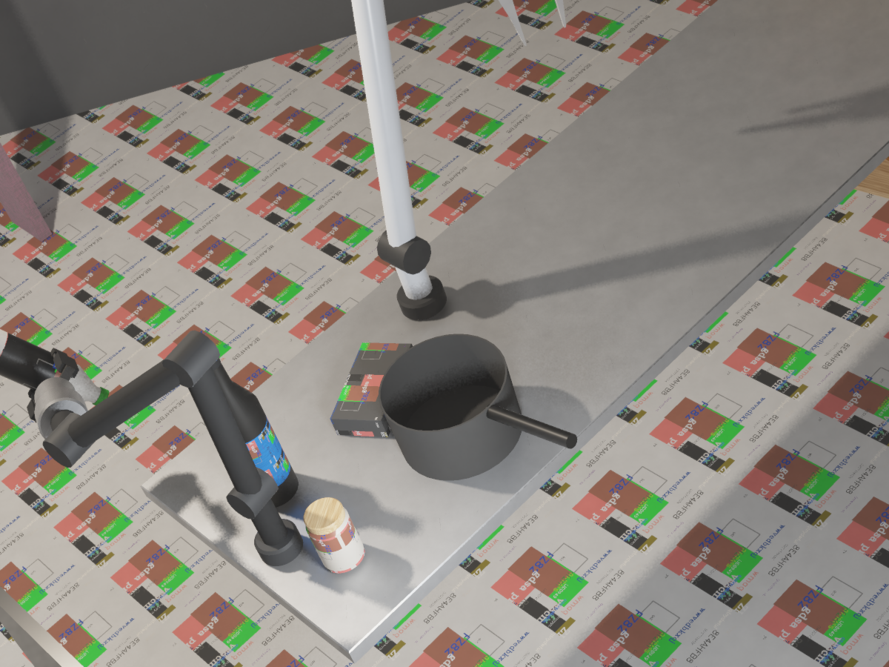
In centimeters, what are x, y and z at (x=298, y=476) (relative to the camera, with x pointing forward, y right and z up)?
(257.5, -22.8, -22.4)

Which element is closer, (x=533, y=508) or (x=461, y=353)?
(x=461, y=353)

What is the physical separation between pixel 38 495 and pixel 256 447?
57.28 inches

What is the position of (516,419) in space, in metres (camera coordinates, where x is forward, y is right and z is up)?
(2.365, 0.103, -0.124)

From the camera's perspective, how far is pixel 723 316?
11.736ft

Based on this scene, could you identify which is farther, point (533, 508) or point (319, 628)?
point (533, 508)

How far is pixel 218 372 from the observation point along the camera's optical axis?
2.375m

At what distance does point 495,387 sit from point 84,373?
2.089ft

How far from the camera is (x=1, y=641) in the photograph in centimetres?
346.0

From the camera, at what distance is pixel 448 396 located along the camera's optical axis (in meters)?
2.607

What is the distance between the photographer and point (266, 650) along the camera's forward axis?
3.259 meters

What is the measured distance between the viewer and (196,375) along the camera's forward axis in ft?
7.072

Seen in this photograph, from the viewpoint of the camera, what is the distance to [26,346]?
2.494 metres

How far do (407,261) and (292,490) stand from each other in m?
0.417

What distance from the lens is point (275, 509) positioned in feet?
7.920

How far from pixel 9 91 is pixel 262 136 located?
0.823m

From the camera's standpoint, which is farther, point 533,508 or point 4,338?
point 533,508
